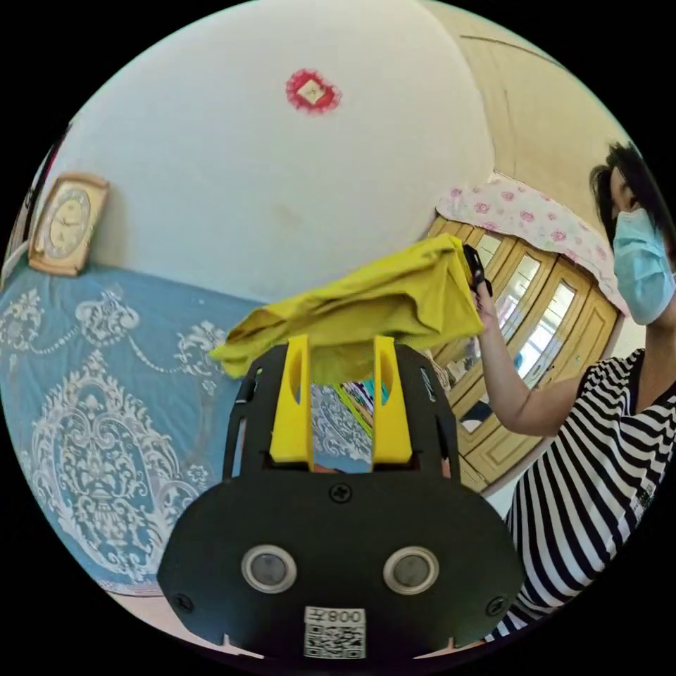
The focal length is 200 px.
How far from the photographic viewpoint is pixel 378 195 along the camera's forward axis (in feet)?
4.08

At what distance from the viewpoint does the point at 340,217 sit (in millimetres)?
1243

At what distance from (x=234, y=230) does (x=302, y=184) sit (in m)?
0.49

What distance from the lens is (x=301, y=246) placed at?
1.25 meters

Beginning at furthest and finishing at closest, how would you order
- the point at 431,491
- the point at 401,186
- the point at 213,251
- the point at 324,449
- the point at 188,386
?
1. the point at 401,186
2. the point at 213,251
3. the point at 324,449
4. the point at 188,386
5. the point at 431,491

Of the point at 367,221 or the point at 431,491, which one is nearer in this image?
the point at 431,491

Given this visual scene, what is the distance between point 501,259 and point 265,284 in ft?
6.41

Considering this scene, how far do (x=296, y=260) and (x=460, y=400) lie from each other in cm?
182.4

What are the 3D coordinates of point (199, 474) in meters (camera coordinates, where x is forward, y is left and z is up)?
(0.340, 0.347, -0.319)

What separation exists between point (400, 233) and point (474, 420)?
1865 mm

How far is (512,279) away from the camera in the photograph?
1301 mm

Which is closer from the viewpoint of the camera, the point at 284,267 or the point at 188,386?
the point at 188,386

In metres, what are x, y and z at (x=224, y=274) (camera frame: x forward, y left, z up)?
(1.058, 0.729, 0.426)

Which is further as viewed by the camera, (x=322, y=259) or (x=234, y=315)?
(x=322, y=259)

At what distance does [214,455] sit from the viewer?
407mm

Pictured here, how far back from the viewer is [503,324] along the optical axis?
1.38 m

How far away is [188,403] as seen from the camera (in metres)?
0.47

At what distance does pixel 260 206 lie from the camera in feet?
3.03

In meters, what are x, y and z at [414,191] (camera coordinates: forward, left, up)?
(1.350, -0.626, 1.326)

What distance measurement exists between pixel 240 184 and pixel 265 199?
0.18m

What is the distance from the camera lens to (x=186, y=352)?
0.59 meters

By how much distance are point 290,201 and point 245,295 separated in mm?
678

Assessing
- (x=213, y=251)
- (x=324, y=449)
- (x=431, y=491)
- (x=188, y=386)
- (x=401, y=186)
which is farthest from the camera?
(x=401, y=186)
